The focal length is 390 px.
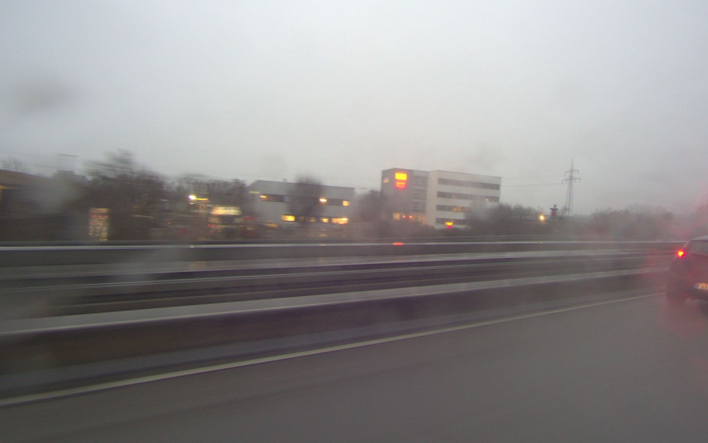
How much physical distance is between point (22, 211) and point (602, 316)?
20.1 meters

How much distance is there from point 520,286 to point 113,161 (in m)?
34.6

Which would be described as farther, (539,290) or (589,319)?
(539,290)

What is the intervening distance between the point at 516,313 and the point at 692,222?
10.7 feet

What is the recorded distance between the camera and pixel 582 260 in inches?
376

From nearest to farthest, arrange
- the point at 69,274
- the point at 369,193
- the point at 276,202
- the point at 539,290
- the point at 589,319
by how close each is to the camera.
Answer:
the point at 69,274
the point at 589,319
the point at 539,290
the point at 369,193
the point at 276,202

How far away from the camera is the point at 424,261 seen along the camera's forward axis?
808 centimetres

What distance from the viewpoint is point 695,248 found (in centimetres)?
652

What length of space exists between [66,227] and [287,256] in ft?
52.0

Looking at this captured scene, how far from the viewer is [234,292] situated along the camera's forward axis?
5361 millimetres

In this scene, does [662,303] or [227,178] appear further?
[227,178]

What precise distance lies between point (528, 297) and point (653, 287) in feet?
6.83

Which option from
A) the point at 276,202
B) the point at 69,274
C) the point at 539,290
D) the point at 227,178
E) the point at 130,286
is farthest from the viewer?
the point at 276,202

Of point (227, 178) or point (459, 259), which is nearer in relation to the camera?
point (459, 259)

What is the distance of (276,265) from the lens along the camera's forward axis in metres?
6.50

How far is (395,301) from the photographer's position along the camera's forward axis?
23.1 feet

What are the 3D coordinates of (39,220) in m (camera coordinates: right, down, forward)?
(-13.15, -0.04, 16.40)

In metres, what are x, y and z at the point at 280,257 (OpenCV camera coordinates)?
(-1.15, 0.55, 6.07)

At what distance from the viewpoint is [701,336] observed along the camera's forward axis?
5940 mm

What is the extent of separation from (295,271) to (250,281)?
0.89m

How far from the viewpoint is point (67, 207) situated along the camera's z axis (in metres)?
17.1

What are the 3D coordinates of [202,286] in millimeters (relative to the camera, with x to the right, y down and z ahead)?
(-2027, 841, 5220)

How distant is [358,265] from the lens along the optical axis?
7246 millimetres
